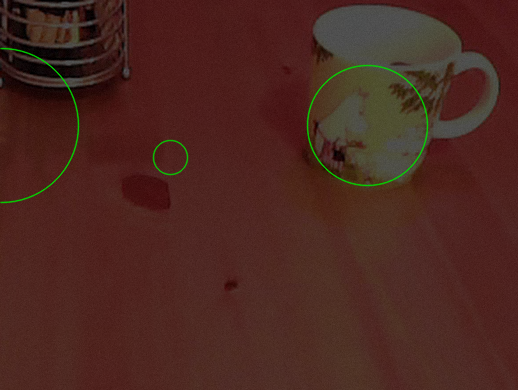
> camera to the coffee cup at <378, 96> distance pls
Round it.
42 centimetres
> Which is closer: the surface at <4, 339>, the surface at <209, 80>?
the surface at <4, 339>
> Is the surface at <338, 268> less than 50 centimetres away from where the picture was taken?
yes
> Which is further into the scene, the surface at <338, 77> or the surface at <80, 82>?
the surface at <80, 82>
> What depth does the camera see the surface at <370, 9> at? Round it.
48 centimetres
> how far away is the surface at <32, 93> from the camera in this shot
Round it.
52 centimetres
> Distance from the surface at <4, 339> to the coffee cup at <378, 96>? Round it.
22 centimetres
